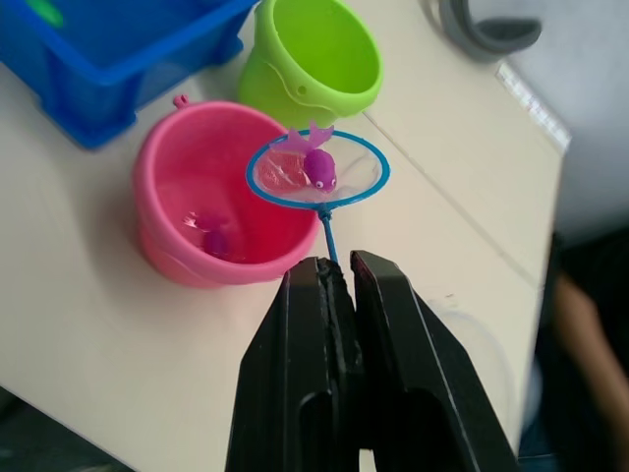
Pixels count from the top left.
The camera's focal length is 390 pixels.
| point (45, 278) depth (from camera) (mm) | 244 |
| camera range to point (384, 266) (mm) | 80 |
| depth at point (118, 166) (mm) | 280 |
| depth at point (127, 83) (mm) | 239 |
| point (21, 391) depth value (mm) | 220 |
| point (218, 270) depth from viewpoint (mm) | 215 |
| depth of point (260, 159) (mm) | 201 |
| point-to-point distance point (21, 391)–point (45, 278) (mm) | 67 |
